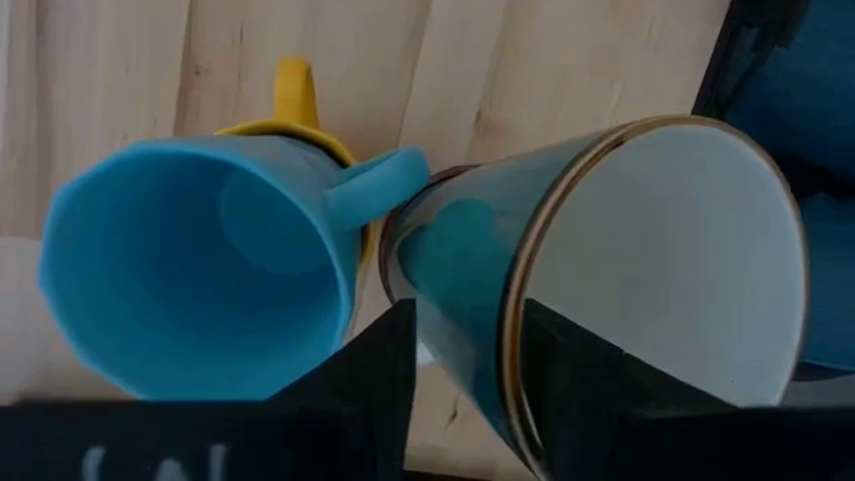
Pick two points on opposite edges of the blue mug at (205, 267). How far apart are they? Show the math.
Physical size ≈ 8.8 cm
Endpoints: (40, 267), (357, 267)
Size in the image = 357 − 40 = 317 px
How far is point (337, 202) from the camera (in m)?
0.131
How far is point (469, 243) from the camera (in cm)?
10.7
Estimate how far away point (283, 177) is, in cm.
12.1
